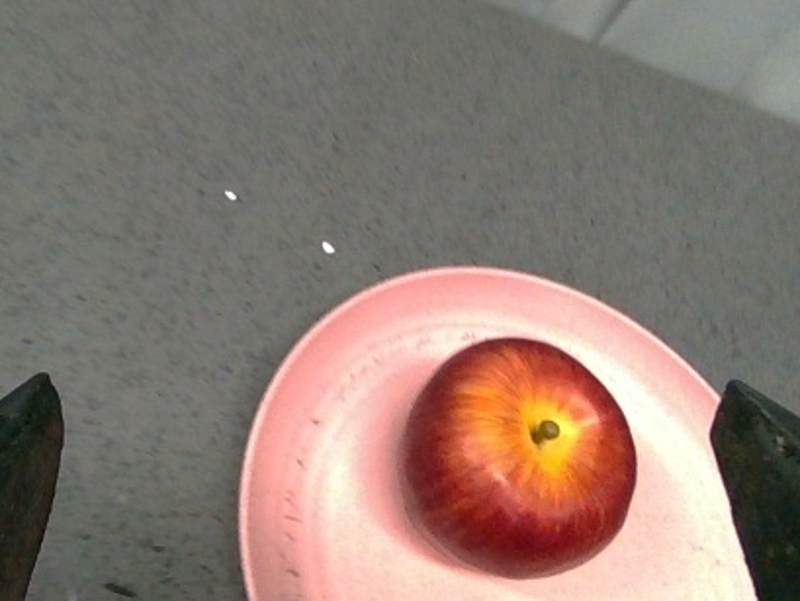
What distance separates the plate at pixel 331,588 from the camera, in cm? 27.2
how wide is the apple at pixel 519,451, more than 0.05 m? yep
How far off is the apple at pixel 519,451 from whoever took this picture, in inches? 9.7
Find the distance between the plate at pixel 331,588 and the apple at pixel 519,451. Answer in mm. 84
